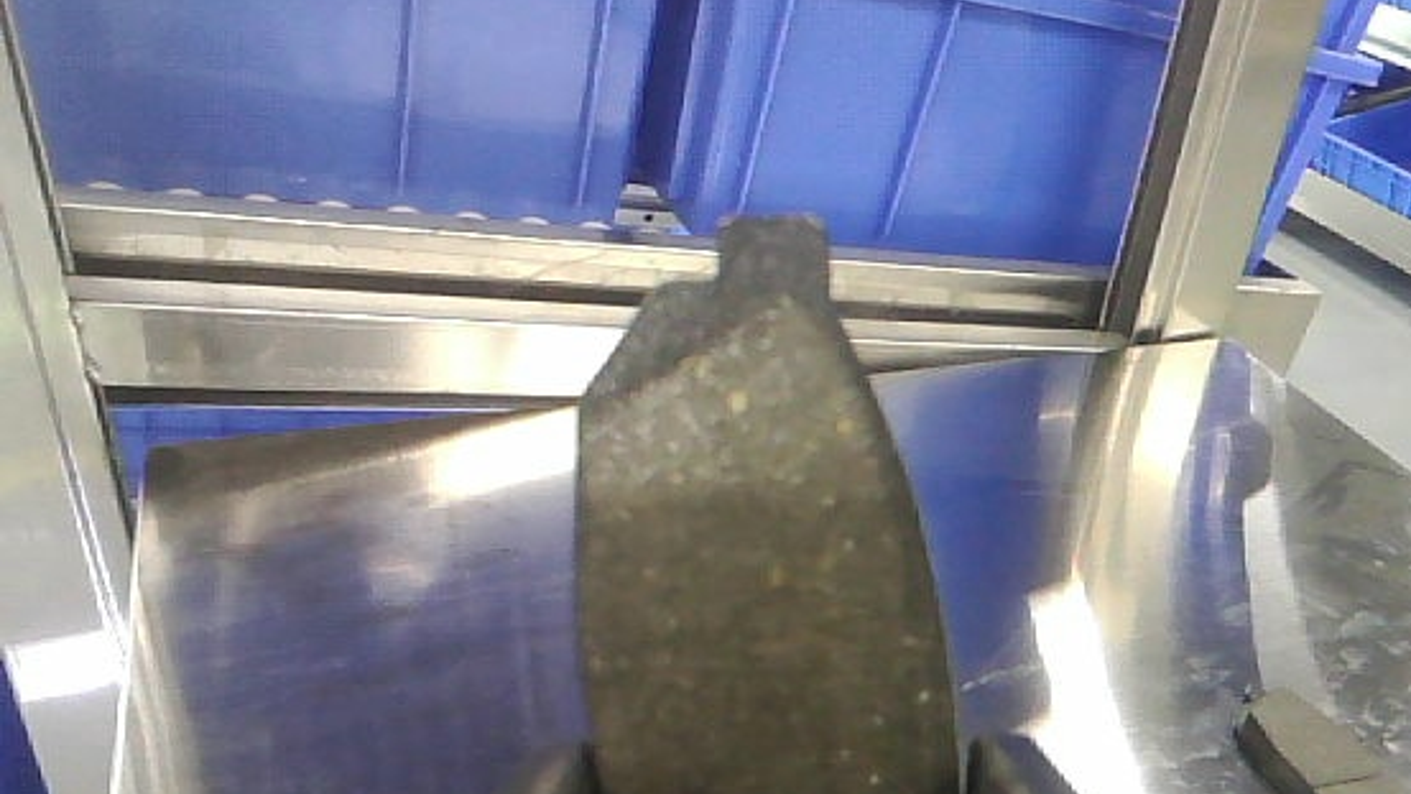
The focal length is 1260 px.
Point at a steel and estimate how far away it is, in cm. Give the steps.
Position in the image: (1251, 24)
Opposite edges: (1157, 123), (1278, 157)
Apparent size = √((1278 - 1157)² + (157 - 123)²) = 126 px
Actual size ≈ 7.5 cm
Distance = focal length · actual size / apparent size = 1260 · 7.5 / 126 = 75.0 cm
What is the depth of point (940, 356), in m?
0.750
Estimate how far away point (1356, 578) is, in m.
0.586
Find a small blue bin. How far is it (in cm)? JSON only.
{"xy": [376, 77], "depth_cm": 67.5}
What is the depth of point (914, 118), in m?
0.752
